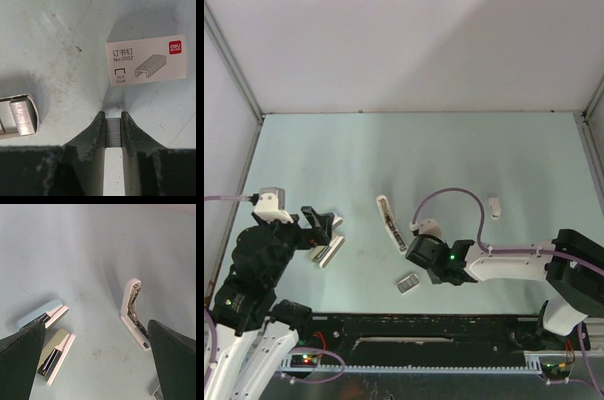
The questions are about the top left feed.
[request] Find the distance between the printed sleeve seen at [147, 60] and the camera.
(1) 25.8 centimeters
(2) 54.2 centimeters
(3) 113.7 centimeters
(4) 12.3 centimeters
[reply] (4) 12.3 centimeters
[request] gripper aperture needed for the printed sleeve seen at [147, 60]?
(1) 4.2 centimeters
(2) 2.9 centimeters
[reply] (2) 2.9 centimeters
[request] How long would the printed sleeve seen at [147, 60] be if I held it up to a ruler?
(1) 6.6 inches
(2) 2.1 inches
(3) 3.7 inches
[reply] (2) 2.1 inches
